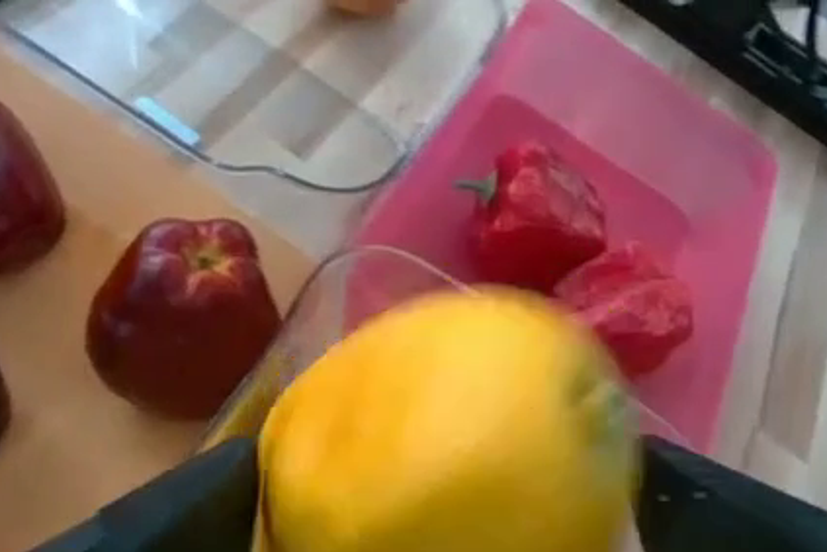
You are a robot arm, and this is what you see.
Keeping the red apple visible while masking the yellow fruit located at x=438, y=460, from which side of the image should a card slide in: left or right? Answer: right
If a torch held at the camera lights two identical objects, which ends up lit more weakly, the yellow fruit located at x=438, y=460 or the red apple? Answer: the red apple
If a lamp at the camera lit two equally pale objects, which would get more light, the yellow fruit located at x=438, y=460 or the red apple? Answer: the yellow fruit
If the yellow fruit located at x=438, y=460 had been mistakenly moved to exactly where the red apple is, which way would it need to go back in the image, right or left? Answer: right
